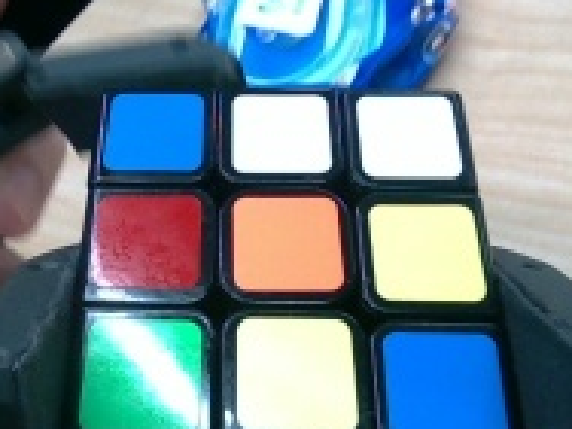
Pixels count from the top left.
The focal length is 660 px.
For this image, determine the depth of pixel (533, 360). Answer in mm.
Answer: Its depth is about 81 millimeters.
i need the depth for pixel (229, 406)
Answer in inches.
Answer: It's 3.1 inches away.
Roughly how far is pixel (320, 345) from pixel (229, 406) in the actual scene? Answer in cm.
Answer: The distance is about 1.4 centimeters.
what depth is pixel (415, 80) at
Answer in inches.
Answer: It's 11.3 inches away.
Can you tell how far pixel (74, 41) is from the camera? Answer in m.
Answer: 0.479 meters, roughly.
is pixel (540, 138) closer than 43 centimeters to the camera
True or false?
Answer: true
